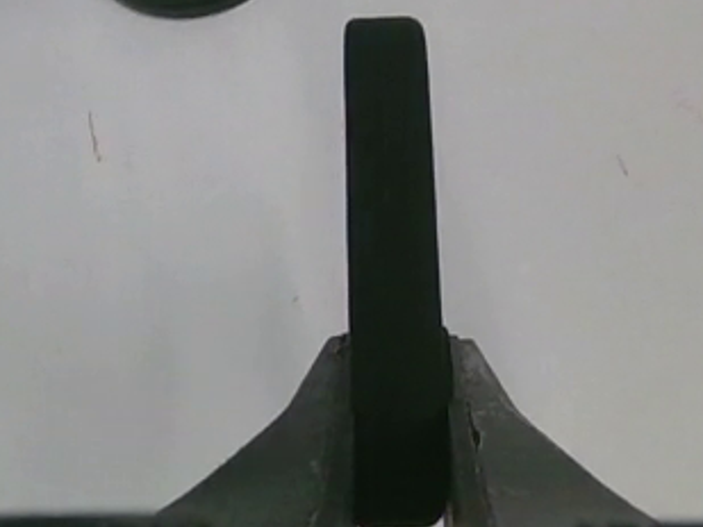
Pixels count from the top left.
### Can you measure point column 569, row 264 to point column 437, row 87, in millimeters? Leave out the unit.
101

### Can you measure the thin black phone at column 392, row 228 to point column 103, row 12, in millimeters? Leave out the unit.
358

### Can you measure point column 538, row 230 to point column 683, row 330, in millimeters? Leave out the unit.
74

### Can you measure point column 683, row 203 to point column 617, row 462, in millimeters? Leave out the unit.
114

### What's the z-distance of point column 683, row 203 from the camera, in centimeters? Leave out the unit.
37.4

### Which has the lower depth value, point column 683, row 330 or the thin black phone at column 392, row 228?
thin black phone at column 392, row 228

